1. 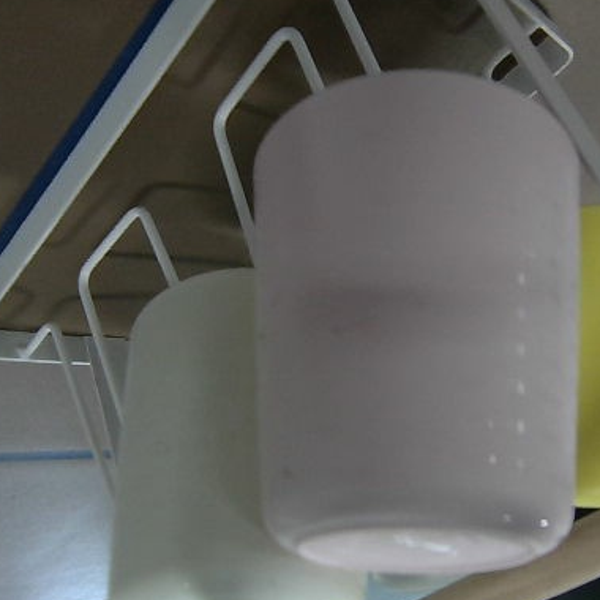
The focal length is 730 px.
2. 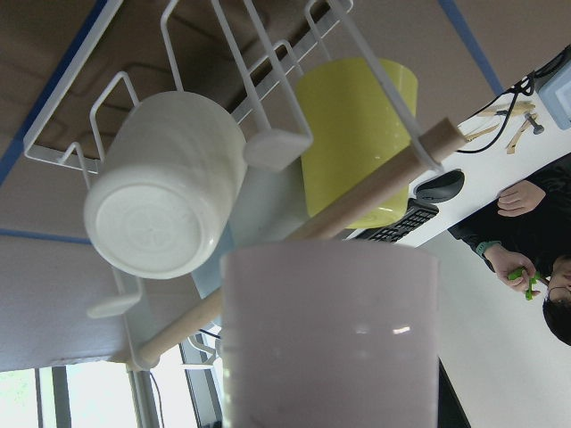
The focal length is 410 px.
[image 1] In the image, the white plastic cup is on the right.
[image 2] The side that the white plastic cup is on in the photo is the left.
